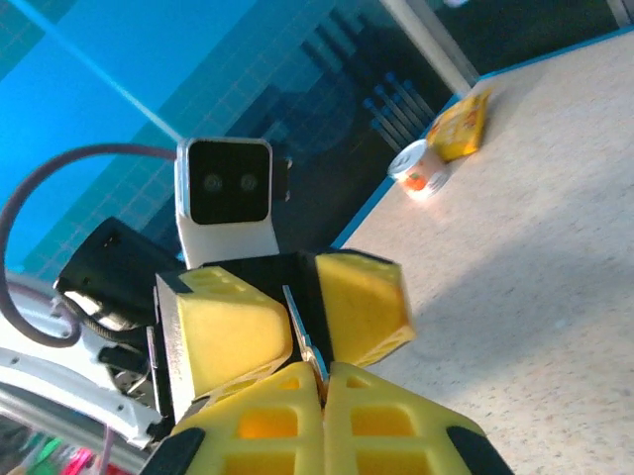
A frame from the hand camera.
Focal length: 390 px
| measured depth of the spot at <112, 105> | 64.7 centimeters |
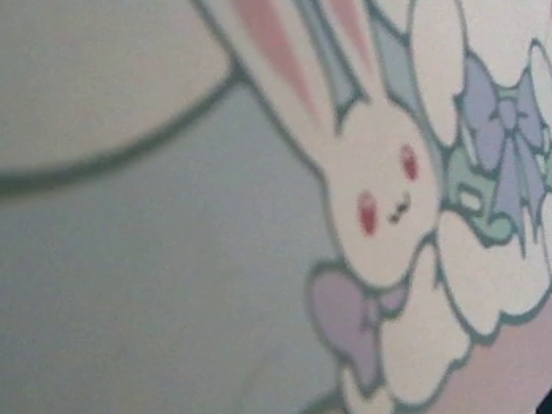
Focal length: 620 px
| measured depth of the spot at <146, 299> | 3.7 centimeters |
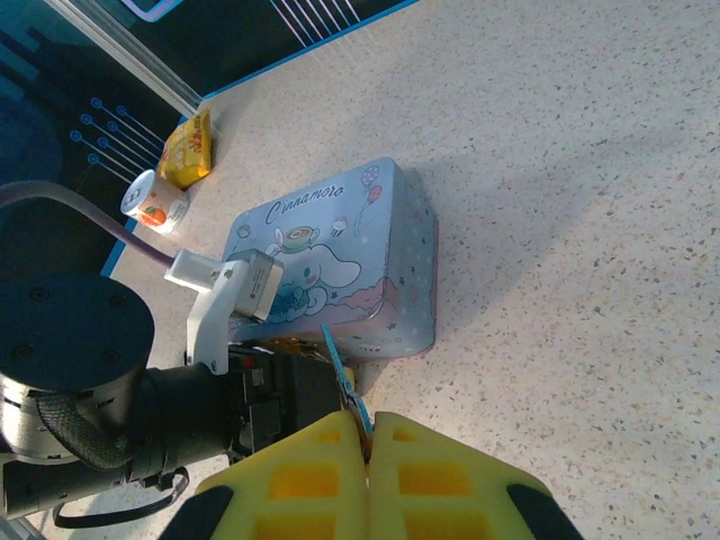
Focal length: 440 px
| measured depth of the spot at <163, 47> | 79.8 centimeters |
